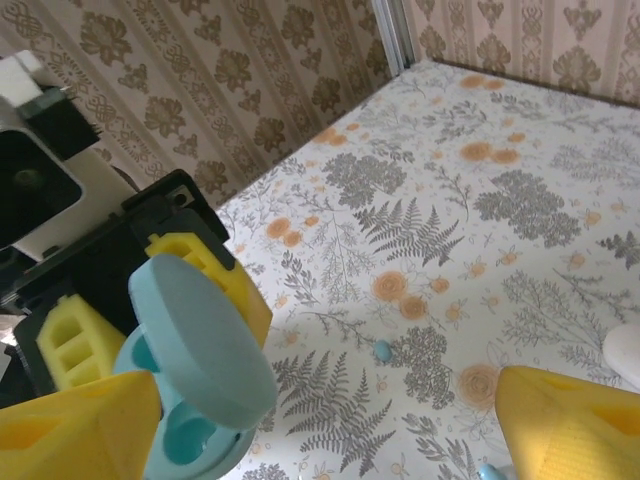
State whether the tiny pale-blue earbud appears to the left or right of the gripper in the photo.
right
Which direction should the gripper move sideways to give the lid a wide berth?
right
To reach where the lid sits, must the tiny pale-blue earbud move closer to the camera or farther from the camera?
closer
To steer the gripper toward the lid, which vertical direction in the image is correct?
up
